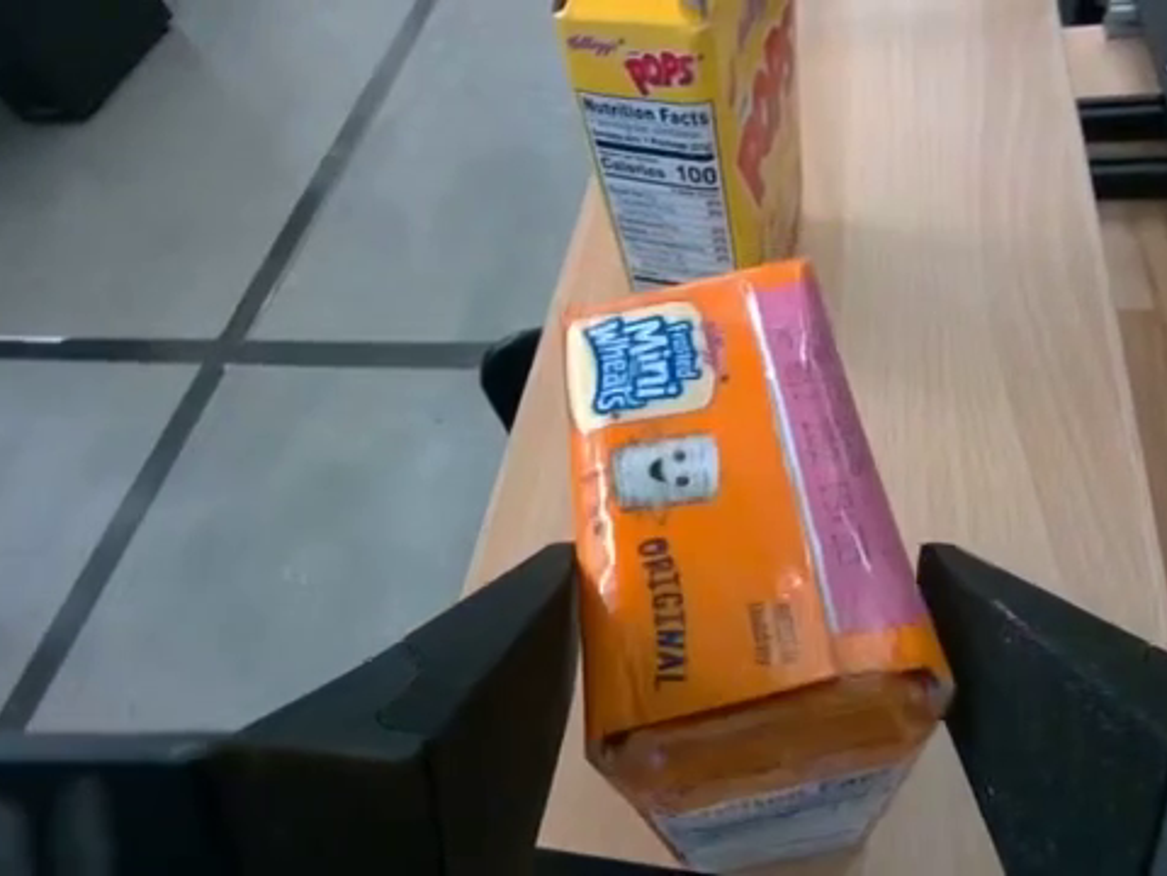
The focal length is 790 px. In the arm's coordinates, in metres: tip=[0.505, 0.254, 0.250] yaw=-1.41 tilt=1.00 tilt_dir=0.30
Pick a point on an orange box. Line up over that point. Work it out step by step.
Orange box: at (767, 670)
Spot straight below the gripper: (761, 582)
Offset right in the image ≈ 0.002 m
Offset up in the image ≈ -0.019 m
Image right, in the arm's axes = (cos(yaw), sin(yaw)) = (cos(-1.41), sin(-1.41)) = (0.160, -0.987)
Image up, in the arm's axes = (-sin(yaw), cos(yaw)) = (0.987, 0.160)
Move = offset right * image right + offset up * image up = 0.002 * (0.160, -0.987) + (-0.019) * (0.987, 0.160) = (-0.018, -0.005) m
New position = tip + move = (0.505, 0.254) + (-0.018, -0.005) = (0.487, 0.249) m
Length of the move = sqrt((-0.018)^2 + (-0.005)^2) = 0.019 m
Lined up before moving (within 0.02 m)? 0.019 < 0.02, so yes
